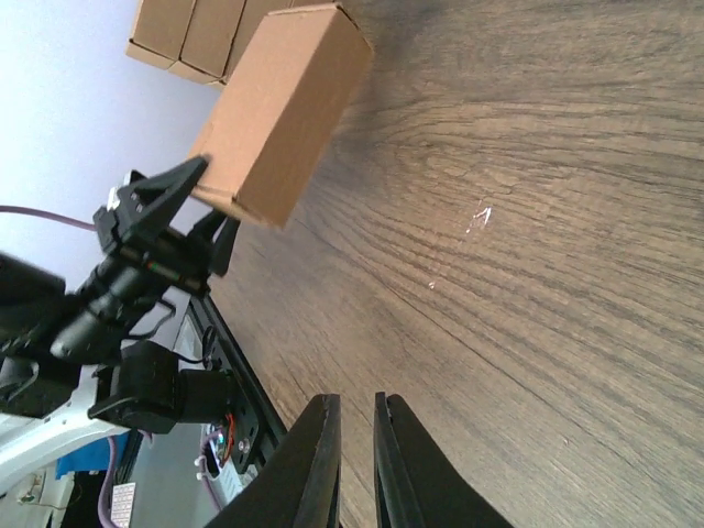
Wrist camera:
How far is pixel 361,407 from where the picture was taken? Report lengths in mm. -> Looks like 346 millimeters.
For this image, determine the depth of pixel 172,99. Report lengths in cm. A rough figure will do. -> Pixel 172,99 sits about 67 centimeters away.
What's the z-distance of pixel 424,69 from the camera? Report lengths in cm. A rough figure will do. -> That's 38 centimeters.
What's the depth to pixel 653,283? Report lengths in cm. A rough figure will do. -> 20 centimeters from the camera.
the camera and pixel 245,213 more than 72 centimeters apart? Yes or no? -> No
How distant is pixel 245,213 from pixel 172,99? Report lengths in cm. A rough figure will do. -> It's about 44 centimeters.
